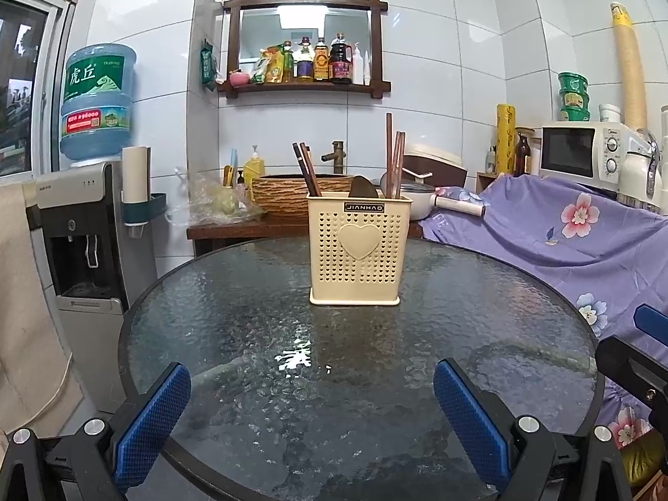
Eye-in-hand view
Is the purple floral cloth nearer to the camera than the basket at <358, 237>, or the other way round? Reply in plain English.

Going with the basket.

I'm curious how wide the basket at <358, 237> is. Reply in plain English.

Maybe 13.0 cm.

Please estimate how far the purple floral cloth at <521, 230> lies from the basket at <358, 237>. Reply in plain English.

It comes to 77.8 cm.

